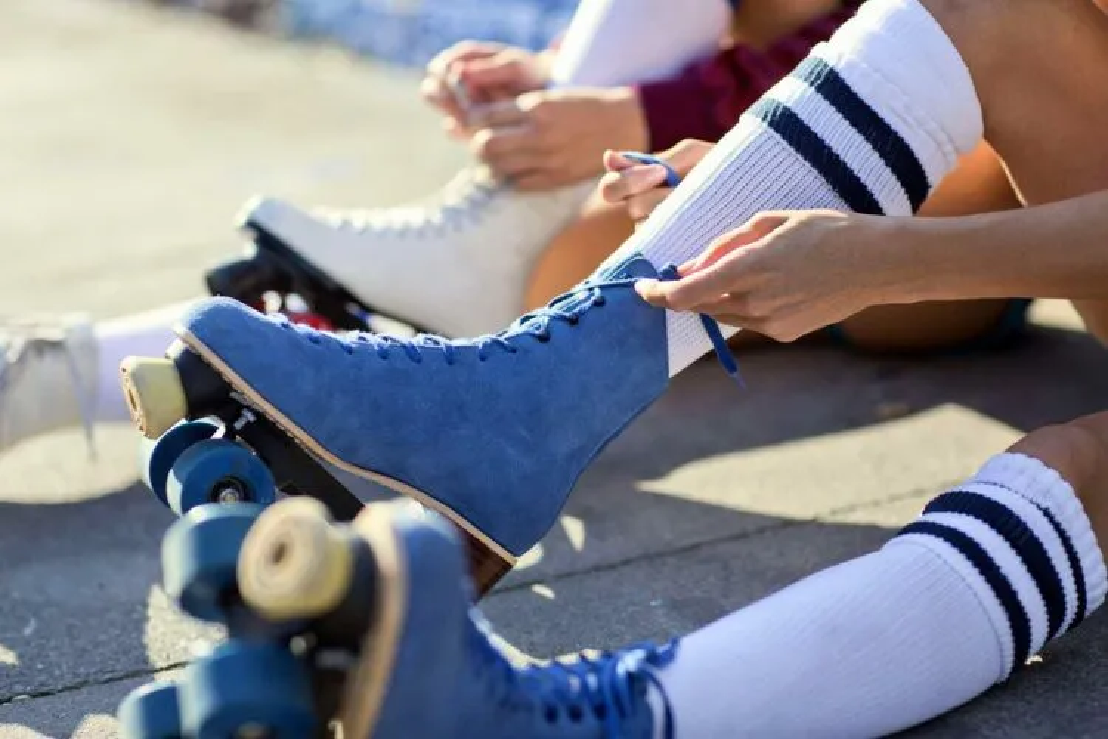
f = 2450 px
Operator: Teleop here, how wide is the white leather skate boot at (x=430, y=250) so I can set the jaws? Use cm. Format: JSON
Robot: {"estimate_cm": 10}
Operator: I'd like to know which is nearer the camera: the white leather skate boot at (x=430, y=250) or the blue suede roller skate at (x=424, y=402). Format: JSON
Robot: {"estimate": "blue suede roller skate"}
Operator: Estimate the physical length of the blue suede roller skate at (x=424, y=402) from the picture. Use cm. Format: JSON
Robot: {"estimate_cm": 32}
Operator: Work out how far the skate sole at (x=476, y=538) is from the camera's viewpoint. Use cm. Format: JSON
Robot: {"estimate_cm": 135}
